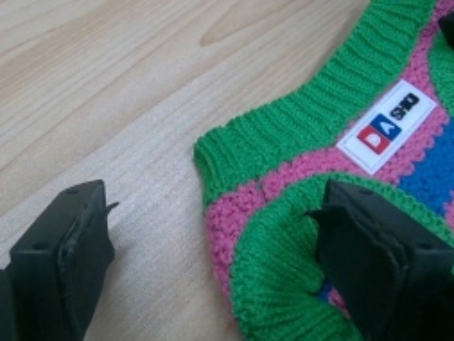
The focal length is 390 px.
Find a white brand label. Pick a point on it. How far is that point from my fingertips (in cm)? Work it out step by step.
Where the fingertips would meet: pixel (204, 198), depth ≈ 10.8 cm
White brand label: pixel (375, 139), depth ≈ 11.8 cm
Forward = object depth - fingertip depth = 11.8 - 10.8 = 1.0 cm
Right of the fingertips ≈ 5.3 cm
Down from the fingertips ≈ -1.9 cm
Straight-line distance = √(forward² + right² + down²) = √(1.0² + 5.3² + (-1.9)²) = 5.7 cm
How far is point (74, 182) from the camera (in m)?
0.116
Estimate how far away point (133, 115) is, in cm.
12.8
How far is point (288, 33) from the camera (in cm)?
14.9
